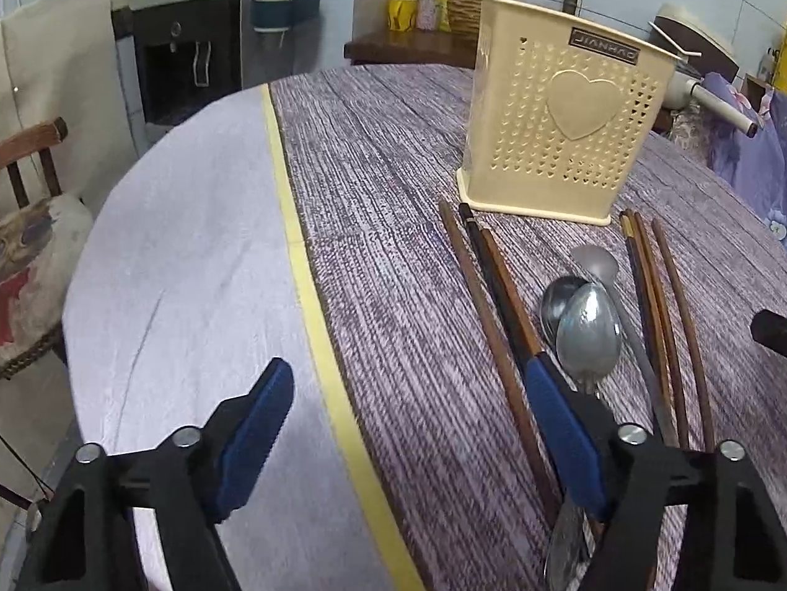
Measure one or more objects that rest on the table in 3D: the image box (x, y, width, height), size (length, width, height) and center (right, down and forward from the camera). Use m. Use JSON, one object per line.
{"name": "metal spoon", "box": [539, 275, 48, 74], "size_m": [0.039, 0.018, 0.021], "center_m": [0.089, 0.008, 0.198]}

